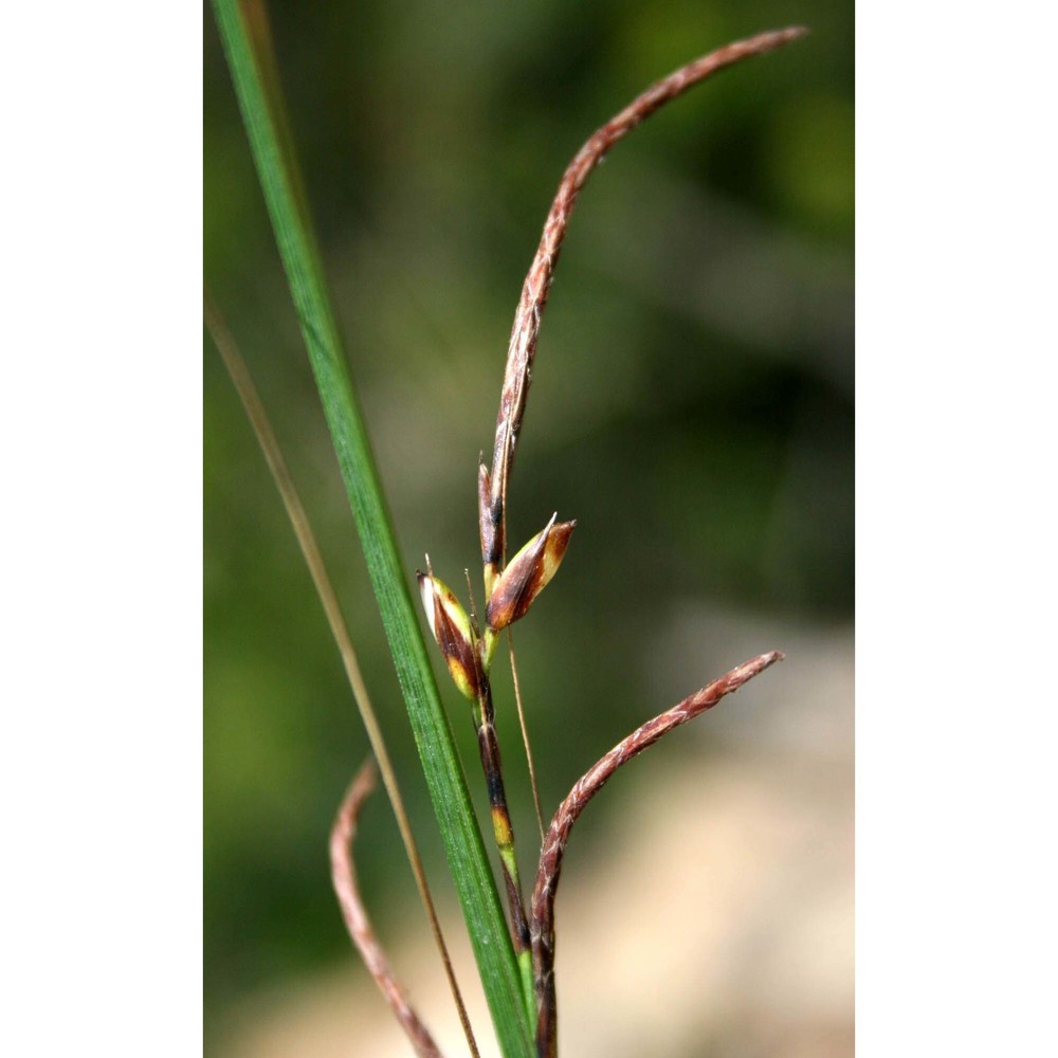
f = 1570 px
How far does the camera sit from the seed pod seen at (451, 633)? 0.056 m.
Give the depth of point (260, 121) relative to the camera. 0.061 m.
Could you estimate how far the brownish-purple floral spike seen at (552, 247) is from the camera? 0.055 m.
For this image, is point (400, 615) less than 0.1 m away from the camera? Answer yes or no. Yes.
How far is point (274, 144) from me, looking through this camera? 0.060 m.
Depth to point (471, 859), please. 0.060 m.
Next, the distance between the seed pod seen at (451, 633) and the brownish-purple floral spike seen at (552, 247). 0.014 m.
